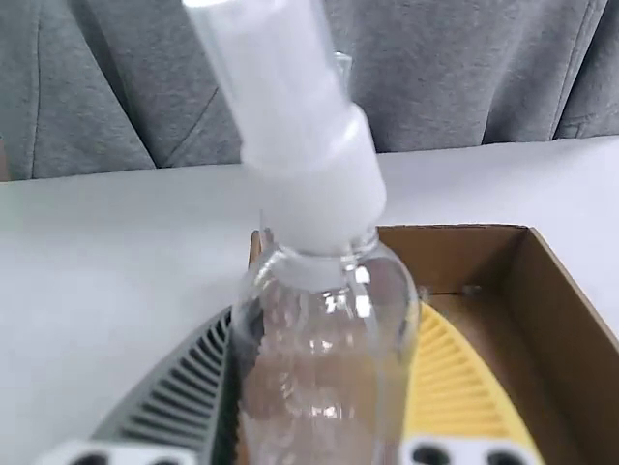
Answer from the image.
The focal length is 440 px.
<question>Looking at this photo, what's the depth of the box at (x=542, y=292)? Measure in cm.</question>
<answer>22.9 cm.</answer>
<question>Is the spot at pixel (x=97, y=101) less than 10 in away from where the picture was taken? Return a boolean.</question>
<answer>False</answer>
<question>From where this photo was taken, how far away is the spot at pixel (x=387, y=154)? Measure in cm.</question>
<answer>44.4 cm.</answer>
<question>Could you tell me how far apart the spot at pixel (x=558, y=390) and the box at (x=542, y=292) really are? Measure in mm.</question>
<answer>49 mm.</answer>
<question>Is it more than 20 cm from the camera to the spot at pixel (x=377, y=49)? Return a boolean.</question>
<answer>True</answer>
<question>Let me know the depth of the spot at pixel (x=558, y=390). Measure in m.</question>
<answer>0.217 m.</answer>
